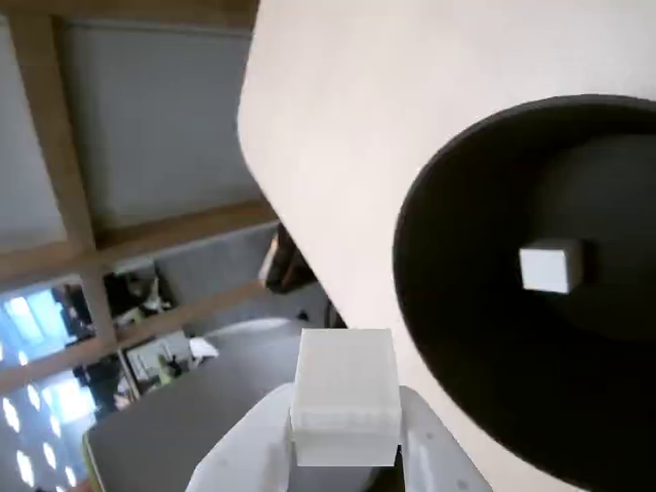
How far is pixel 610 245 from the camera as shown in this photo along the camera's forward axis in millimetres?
178

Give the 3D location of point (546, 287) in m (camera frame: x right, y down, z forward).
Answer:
(0.129, 0.010, 0.187)

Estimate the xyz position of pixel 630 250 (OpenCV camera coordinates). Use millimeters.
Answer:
(162, -9, 172)

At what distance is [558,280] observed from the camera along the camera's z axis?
181mm

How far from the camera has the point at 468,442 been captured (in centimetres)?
27.7

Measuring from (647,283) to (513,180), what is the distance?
8.0 centimetres

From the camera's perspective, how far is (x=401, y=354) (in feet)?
1.017

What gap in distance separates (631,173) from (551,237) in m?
0.045

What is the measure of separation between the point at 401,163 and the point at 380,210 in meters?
0.041

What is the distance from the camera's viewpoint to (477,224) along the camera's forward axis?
0.191 metres

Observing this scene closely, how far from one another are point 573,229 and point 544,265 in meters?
0.027

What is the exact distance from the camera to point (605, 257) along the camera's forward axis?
0.181m

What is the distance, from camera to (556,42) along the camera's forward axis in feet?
0.582

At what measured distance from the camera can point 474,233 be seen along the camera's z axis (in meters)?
0.193

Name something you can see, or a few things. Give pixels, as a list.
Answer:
- carried block (343, 397)
